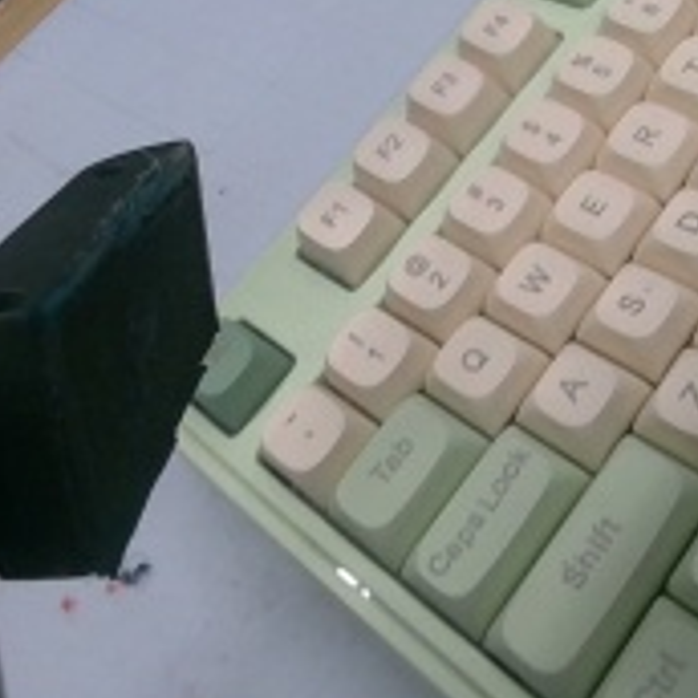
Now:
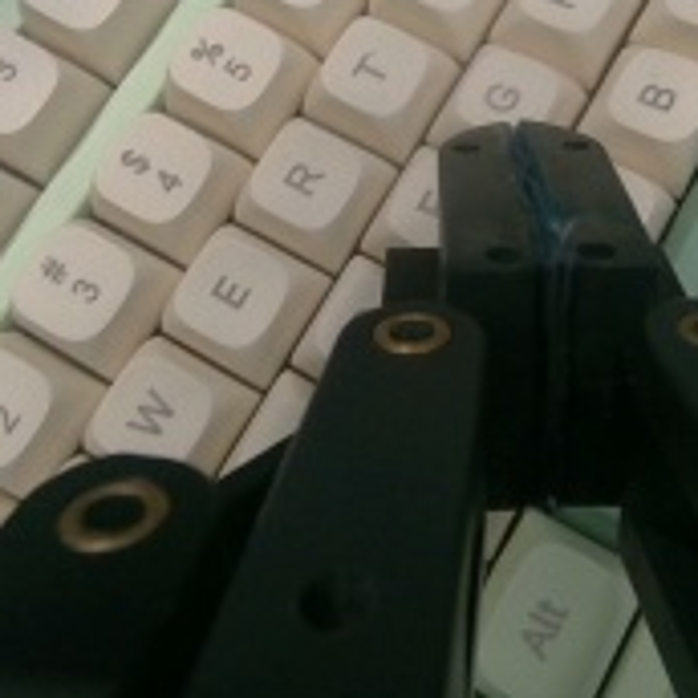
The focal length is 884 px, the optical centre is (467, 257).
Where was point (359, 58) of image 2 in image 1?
[687, 61]
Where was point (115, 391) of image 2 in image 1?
[511, 266]
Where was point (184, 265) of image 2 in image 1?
[559, 193]
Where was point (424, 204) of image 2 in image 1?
out of view
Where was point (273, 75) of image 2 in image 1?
[626, 73]
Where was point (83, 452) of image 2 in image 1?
[485, 311]
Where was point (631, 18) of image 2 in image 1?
out of view
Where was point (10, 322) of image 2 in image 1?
[441, 232]
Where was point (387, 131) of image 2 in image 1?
out of view
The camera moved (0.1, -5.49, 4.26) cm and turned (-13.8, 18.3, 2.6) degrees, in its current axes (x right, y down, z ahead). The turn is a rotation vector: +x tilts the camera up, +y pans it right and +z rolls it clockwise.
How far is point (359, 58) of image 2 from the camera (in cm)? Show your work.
Same point in image 1: (687, 61)
Lens distortion: small
With the camera's turn undone = (687, 61) rotated by (13.8, -18.3, -2.6) degrees = (391, -177)
Shift in y = -177 - 58 = -235 px
Pixels from centre = -177 - 257 = -434 px
Depth = (focal length * move down - pixels from centre * move ahead) / shift = (884 * (-5.49) - (-434) * 4.26) / (-235) = (-4853.16 - (-1848.84)) / (-235) = -3004.32 / (-235) = 12.8 cm
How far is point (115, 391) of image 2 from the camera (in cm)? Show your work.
Same point in image 1: (511, 266)
Lens distortion: small
With the camera's turn undone = (511, 266) rotated by (13.8, -18.3, -2.6) degrees = (214, 48)
Shift in y = 48 - 391 = -343 px
Pixels from centre = 48 - 257 = -209 px
Depth = (focal length * move down - pixels from centre * move ahead) / shift = (884 * (-5.49) - (-209) * 4.26) / (-343) = (-4853.16 - (-890.34)) / (-343) = -3962.82 / (-343) = 11.6 cm
